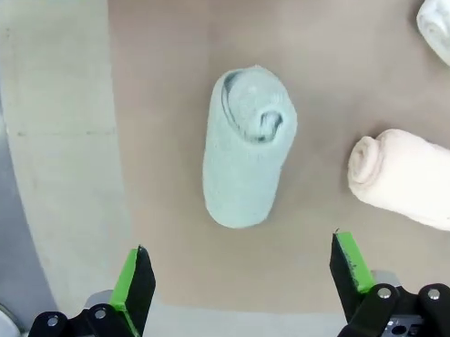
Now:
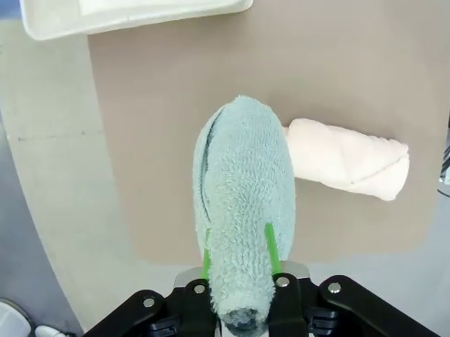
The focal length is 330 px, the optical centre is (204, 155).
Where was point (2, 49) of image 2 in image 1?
[9, 35]
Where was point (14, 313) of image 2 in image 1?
[2, 317]
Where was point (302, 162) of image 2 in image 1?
[395, 186]
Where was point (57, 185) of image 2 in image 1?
[57, 187]
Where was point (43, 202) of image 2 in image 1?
[40, 205]
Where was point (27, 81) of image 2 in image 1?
[33, 71]
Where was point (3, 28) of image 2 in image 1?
[11, 12]
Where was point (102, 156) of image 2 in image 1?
[108, 160]
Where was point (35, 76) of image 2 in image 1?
[41, 67]
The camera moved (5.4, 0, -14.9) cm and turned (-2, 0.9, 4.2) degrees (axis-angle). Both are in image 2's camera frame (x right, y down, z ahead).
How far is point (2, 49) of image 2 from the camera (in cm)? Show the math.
In image 1: (9, 35)
Lens distortion: too large to triangulate
Depth: about 142.2 cm
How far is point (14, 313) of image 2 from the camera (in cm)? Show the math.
In image 1: (2, 317)
Lens distortion: too large to triangulate
Depth: about 215.8 cm
